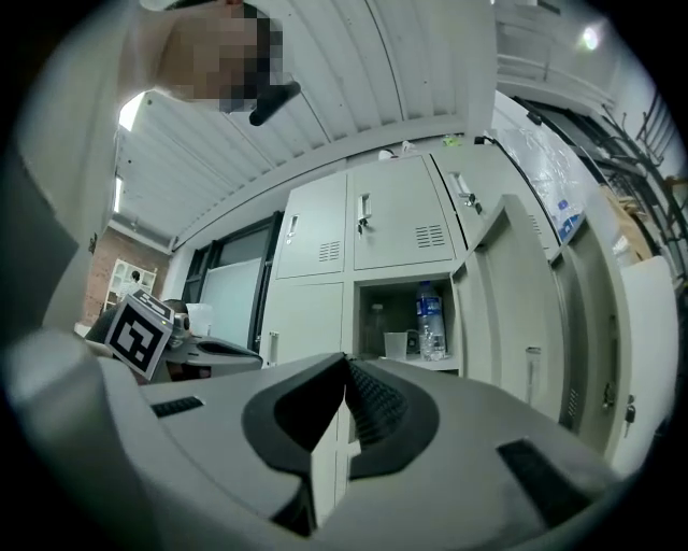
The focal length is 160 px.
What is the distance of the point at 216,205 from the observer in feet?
6.637

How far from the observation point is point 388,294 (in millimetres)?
601

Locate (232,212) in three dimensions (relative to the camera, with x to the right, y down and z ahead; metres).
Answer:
(-1.538, -0.841, 1.892)

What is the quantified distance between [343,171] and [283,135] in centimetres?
125.6

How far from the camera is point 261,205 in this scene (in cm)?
177.9

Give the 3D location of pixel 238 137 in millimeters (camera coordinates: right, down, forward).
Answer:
(-1060, -1357, 1149)

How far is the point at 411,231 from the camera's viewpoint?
1.338ft

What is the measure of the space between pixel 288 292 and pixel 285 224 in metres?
0.295

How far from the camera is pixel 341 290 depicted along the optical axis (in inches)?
17.02

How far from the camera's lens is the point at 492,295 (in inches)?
7.06

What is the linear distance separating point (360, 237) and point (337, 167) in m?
1.239

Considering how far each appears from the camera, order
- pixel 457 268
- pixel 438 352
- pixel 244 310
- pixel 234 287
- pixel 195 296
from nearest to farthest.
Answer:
pixel 457 268, pixel 438 352, pixel 244 310, pixel 234 287, pixel 195 296

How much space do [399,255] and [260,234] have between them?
2201 millimetres

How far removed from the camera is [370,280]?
41.3 centimetres

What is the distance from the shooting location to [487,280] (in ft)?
0.625

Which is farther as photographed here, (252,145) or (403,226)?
(252,145)

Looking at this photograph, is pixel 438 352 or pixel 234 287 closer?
pixel 438 352

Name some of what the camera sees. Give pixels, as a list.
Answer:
- clear cup (396, 344)
- clear water bottle (429, 321)
